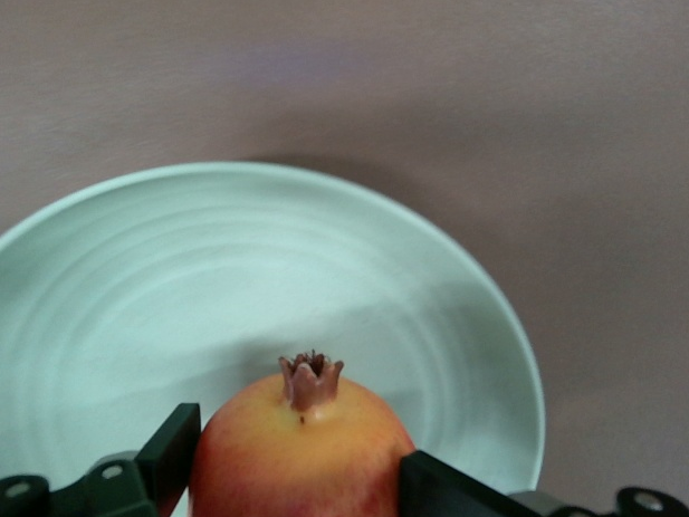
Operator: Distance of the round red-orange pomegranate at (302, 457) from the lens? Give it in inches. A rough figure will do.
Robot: Close to 5 inches.
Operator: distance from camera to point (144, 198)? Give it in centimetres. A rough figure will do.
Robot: 14 centimetres, roughly.
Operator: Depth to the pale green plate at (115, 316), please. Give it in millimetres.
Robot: About 162 millimetres.
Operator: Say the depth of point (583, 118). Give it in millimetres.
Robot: The camera is 161 millimetres from point (583, 118).
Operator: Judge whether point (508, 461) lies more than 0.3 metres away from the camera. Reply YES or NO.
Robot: NO
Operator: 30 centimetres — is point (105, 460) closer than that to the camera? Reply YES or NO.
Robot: YES
